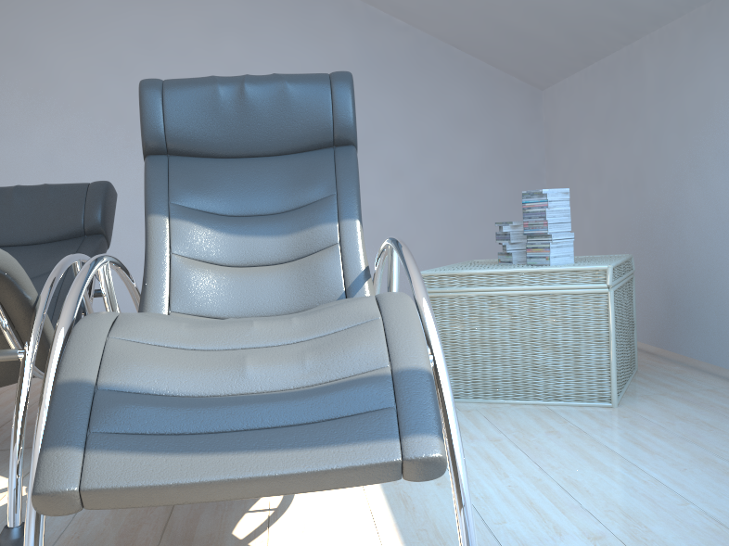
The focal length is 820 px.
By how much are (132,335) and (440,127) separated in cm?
394

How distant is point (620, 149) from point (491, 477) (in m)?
2.49

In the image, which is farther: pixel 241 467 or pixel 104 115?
pixel 104 115

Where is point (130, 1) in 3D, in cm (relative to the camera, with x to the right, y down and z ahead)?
(-142, -165, 506)

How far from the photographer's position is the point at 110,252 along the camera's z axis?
512cm

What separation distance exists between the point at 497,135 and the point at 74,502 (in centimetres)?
449

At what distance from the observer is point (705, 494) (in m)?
1.98

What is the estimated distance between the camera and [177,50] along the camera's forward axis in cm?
510

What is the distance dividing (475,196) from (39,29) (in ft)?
9.40

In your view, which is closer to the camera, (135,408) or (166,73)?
(135,408)

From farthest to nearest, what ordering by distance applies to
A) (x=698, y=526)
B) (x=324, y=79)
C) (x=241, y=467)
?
(x=324, y=79) > (x=698, y=526) > (x=241, y=467)

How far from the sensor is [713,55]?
10.7 feet

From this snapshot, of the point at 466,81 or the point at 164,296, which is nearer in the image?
the point at 164,296

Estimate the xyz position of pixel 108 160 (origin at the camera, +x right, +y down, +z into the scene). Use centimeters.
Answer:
(-157, -69, 509)

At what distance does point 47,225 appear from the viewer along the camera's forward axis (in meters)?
3.29

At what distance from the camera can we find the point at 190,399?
4.69 feet

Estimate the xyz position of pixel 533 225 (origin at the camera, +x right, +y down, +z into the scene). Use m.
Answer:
(0.66, -0.18, 3.18)

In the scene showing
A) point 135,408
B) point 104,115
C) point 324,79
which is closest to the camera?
point 135,408

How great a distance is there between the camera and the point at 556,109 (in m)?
5.09

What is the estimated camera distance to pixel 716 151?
3.27 m

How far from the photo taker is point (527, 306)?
9.97ft

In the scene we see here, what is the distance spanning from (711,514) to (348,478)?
104 cm

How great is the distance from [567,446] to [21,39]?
4.16m
